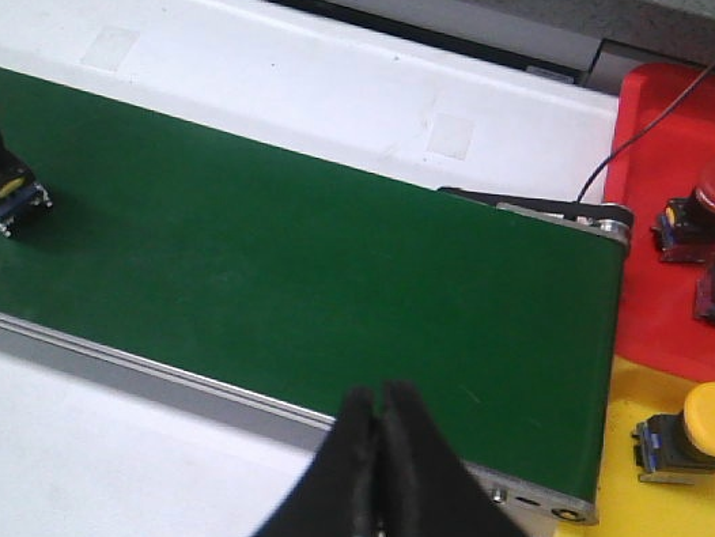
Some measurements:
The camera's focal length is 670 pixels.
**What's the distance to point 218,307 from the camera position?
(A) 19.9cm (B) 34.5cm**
B

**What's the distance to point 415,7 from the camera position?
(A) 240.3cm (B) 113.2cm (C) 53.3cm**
C

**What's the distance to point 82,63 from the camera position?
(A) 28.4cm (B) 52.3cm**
B

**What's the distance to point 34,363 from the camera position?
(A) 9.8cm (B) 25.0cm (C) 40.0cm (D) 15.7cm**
C

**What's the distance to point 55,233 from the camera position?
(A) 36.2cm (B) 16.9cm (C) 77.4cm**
A

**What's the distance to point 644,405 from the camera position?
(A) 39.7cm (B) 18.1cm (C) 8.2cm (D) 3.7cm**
A

